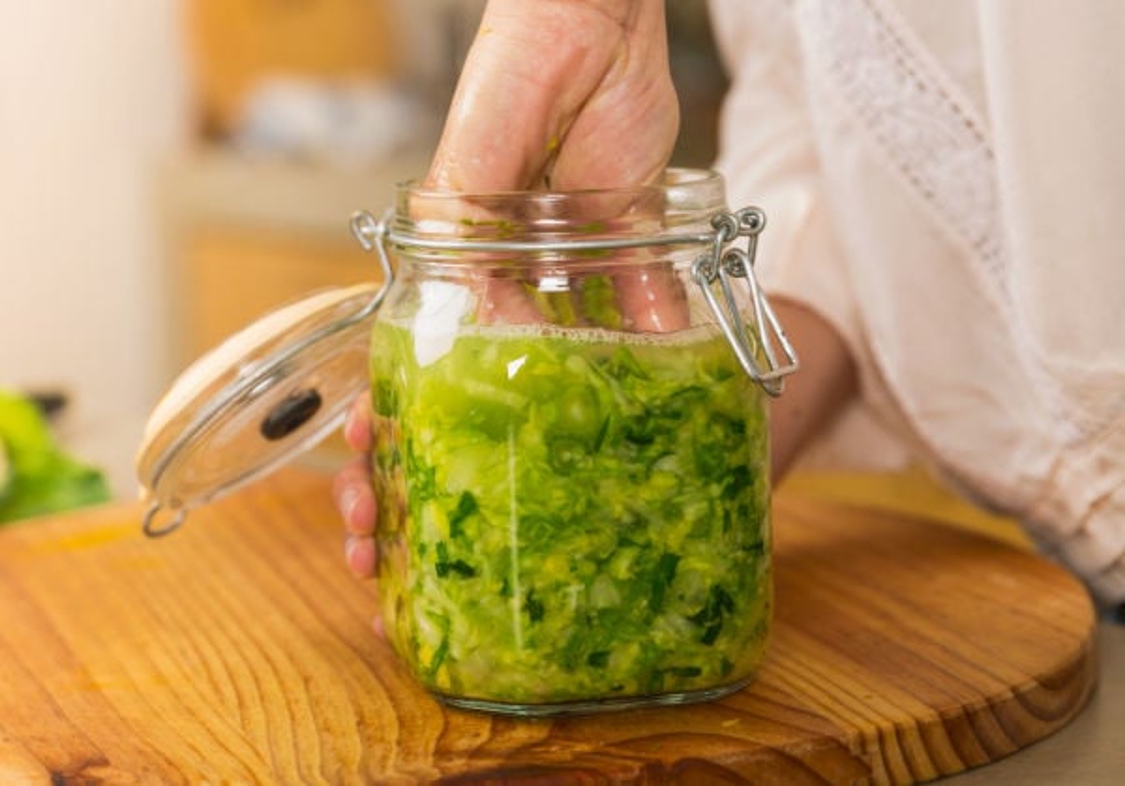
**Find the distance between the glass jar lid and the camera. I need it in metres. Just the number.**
0.778

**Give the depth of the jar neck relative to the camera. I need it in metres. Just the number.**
0.696

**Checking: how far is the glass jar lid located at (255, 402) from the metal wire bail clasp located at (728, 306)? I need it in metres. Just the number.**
0.153

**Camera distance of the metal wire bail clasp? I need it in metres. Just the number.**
0.717

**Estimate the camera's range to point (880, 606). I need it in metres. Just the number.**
0.812

